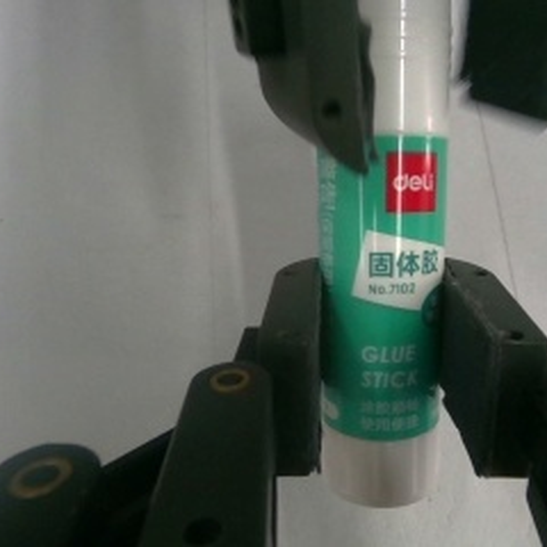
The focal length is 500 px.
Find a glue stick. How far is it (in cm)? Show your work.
Location: (381, 206)
Edges: (322, 250), (442, 254)
Size in the image = √((442 - 322)² + (254 - 250)²) = 120 px
True size ≈ 2.0 cm
Distance from the camera = focal length · true size / size in the image = 500 · 2.0 / 120 = 8.3 cm
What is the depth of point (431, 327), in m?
0.08
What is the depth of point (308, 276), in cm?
8.7
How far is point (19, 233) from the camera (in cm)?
13.4
